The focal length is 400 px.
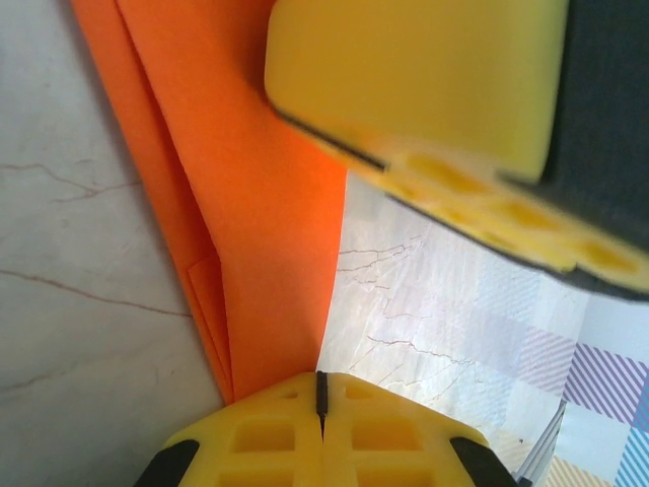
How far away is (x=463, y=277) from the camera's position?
0.154 metres

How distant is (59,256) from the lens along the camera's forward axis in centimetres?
4.9

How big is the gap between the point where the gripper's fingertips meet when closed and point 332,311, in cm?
1.9

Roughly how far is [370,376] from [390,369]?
0.012 meters

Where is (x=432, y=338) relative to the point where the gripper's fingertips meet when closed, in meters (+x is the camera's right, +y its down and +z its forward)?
(0.040, -0.001, 0.051)

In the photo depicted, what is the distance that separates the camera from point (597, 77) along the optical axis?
3.4 cm

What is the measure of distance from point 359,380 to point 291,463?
2.9 centimetres

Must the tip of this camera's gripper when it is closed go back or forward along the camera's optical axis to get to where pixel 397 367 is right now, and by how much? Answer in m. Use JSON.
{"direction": "forward", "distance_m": 0.035}

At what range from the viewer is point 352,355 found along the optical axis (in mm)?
106

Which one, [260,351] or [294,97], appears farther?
[260,351]

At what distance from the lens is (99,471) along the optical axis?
0.196 feet

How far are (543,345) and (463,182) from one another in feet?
1.078

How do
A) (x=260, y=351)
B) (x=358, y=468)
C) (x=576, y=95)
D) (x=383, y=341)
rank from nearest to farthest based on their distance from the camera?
(x=576, y=95)
(x=358, y=468)
(x=260, y=351)
(x=383, y=341)

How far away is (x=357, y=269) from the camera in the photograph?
9.9 centimetres

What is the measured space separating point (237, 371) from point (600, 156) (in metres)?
0.064

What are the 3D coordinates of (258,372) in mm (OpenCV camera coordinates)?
(-12, 25, 77)

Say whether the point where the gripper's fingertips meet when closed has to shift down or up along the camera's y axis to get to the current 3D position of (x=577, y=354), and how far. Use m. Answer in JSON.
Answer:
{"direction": "down", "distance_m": 0.122}

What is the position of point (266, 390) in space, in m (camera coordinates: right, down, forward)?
(-0.011, 0.029, 0.080)

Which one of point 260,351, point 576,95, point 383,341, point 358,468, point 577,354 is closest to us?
point 576,95

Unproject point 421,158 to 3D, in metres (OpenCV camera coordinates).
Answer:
(0.012, -0.010, 0.045)

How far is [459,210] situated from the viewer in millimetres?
64

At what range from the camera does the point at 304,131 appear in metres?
0.062

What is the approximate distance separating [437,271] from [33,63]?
4.69 inches

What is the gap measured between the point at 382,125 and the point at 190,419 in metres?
0.060

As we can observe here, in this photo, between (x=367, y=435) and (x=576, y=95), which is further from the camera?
(x=367, y=435)

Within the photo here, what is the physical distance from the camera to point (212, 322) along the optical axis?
0.067 meters
